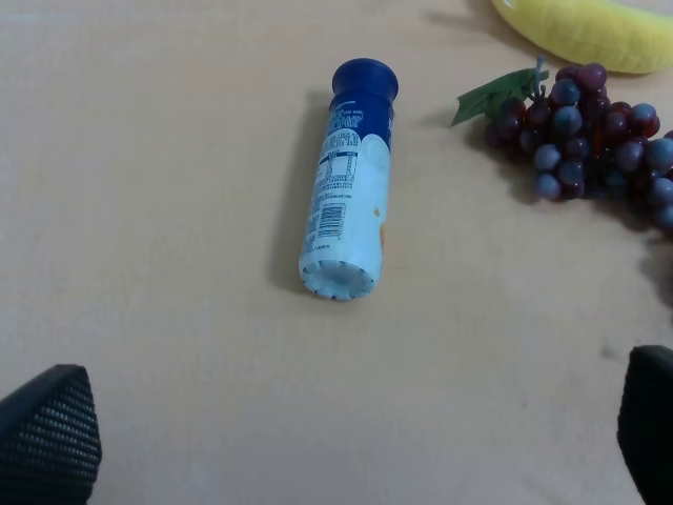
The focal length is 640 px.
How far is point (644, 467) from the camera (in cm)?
11.3
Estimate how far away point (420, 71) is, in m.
0.521
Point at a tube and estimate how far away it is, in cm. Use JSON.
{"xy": [347, 201], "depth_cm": 38.6}
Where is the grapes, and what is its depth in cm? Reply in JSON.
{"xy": [589, 130], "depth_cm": 43.1}
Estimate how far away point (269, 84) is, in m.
0.505
